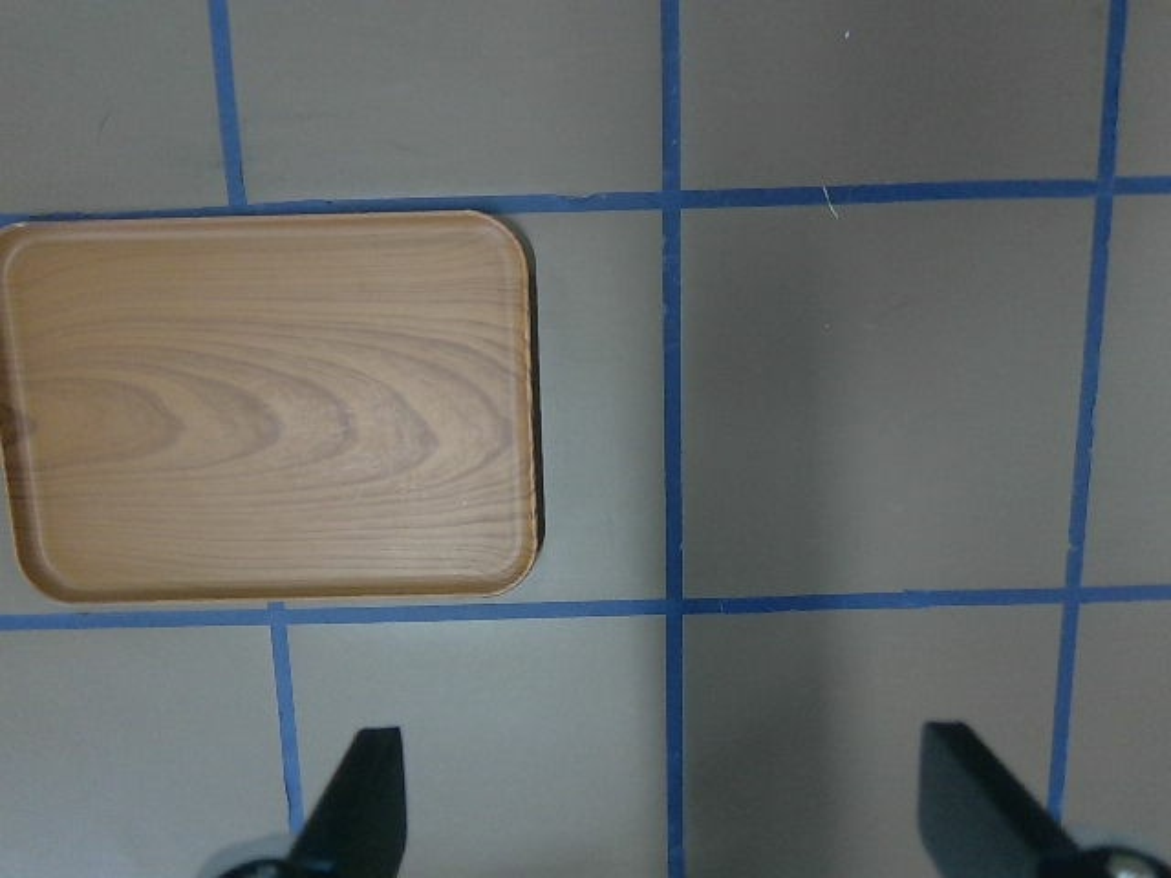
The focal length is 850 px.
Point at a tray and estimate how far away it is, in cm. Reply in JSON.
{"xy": [262, 406], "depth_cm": 49.2}
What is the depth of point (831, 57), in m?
0.46
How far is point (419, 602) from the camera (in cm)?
51.4
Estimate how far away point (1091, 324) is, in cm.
48.4
